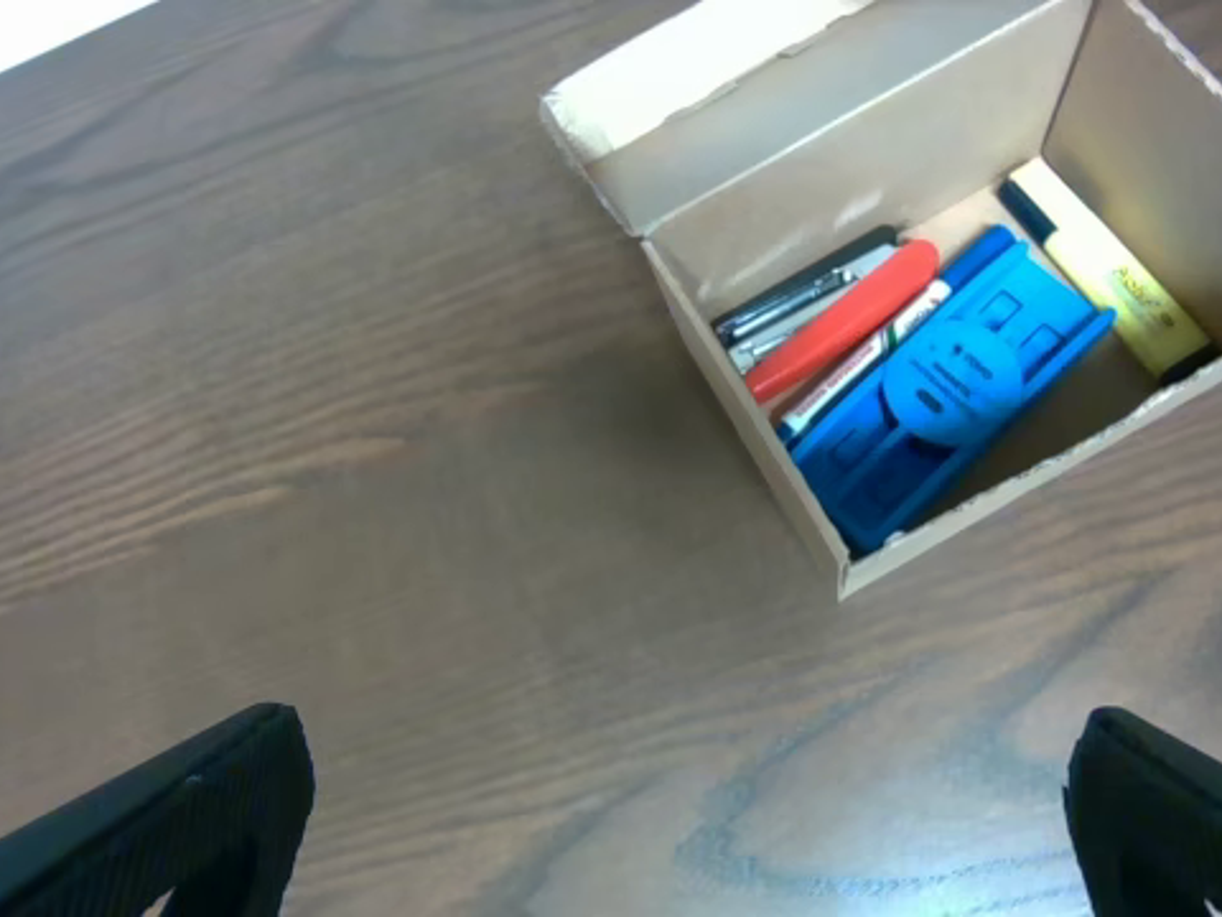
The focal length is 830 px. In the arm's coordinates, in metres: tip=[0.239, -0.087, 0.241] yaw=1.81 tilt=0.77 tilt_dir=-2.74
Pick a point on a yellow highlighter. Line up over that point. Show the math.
Yellow highlighter: at (1159, 329)
Spot straight below the gripper: (775, 729)
Gap right in the image ≈ 0.162 m
Gap up in the image ≈ 0.157 m
Image right, in the arm's axes = (cos(yaw), sin(yaw)) = (cos(1.81), sin(1.81)) = (-0.237, 0.972)
Image up, in the arm's axes = (-sin(yaw), cos(yaw)) = (-0.972, -0.237)
Move = gap right * image right + gap up * image up = 0.162 * (-0.237, 0.972) + 0.157 * (-0.972, -0.237) = (-0.191, 0.120) m
Goal = tip + move = (0.239, -0.087) + (-0.191, 0.120) = (0.048, 0.033) m
Distance to move = sqrt((-0.191)^2 + 0.120^2) = 0.226 m
Lined up before moving (within 0.02 m)? 0.226 >= 0.02, so no
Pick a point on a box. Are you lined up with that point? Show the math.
Box: at (864, 113)
Spot straight below the gripper: (775, 729)
Gap right in the image ≈ 0.041 m
Gap up in the image ≈ 0.204 m
Image right, in the arm's axes = (cos(yaw), sin(yaw)) = (cos(1.81), sin(1.81)) = (-0.237, 0.972)
Image up, in the arm's axes = (-sin(yaw), cos(yaw)) = (-0.972, -0.237)
Move = gap right * image right + gap up * image up = 0.041 * (-0.237, 0.972) + 0.204 * (-0.972, -0.237) = (-0.208, -0.008) m
Goal = tip + move = (0.239, -0.087) + (-0.208, -0.008) = (0.031, -0.095) m
Distance to move = sqrt((-0.208)^2 + (-0.008)^2) = 0.208 m
Lined up (within 0.02 m)? 0.208 >= 0.02, so no
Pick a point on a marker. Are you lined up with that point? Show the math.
Marker: at (994, 243)
Spot straight below the gripper: (775, 729)
Gap right in the image ≈ 0.101 m
Gap up in the image ≈ 0.203 m
Image right, in the arm's axes = (cos(yaw), sin(yaw)) = (cos(1.81), sin(1.81)) = (-0.237, 0.972)
Image up, in the arm's axes = (-sin(yaw), cos(yaw)) = (-0.972, -0.237)
Move = gap right * image right + gap up * image up = 0.101 * (-0.237, 0.972) + 0.203 * (-0.972, -0.237) = (-0.221, 0.050) m
Goal = tip + move = (0.239, -0.087) + (-0.221, 0.050) = (0.018, -0.037) m
Distance to move = sqrt((-0.221)^2 + 0.050^2) = 0.227 m
Lined up (within 0.02 m)? 0.227 >= 0.02, so no
